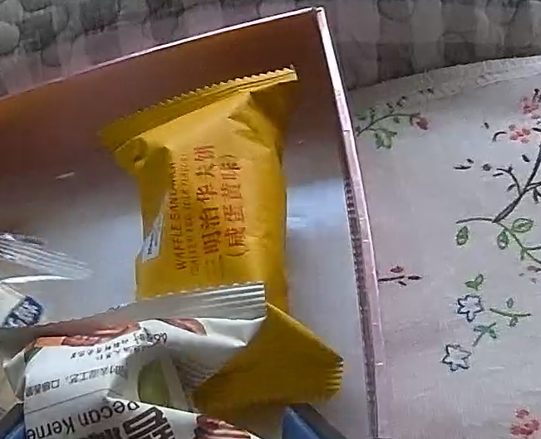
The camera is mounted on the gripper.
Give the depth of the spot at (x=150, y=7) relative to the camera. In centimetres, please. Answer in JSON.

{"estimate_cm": 25.4}

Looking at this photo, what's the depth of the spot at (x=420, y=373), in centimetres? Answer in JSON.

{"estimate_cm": 18.8}

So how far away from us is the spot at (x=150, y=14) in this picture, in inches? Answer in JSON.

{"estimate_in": 10.0}

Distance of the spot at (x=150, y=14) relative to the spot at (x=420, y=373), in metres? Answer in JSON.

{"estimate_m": 0.181}

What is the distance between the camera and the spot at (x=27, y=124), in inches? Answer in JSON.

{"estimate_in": 10.4}

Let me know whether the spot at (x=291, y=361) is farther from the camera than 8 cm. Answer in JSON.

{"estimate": true}

